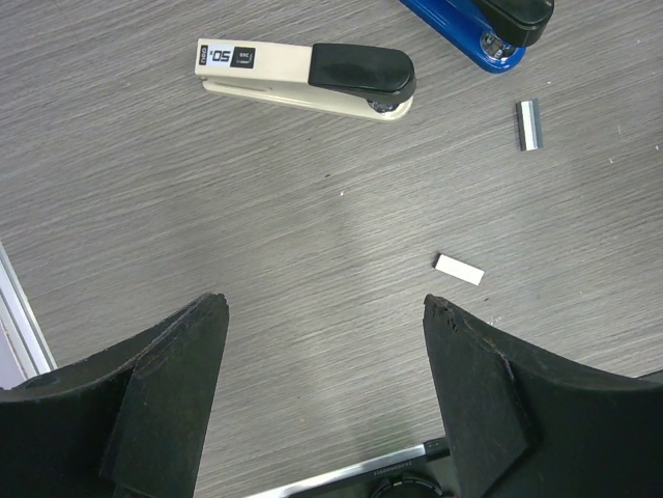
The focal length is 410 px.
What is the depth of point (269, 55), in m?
0.256
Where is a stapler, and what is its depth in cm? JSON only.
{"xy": [335, 78], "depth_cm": 24.7}
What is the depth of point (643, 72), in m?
0.295
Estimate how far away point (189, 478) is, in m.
0.108
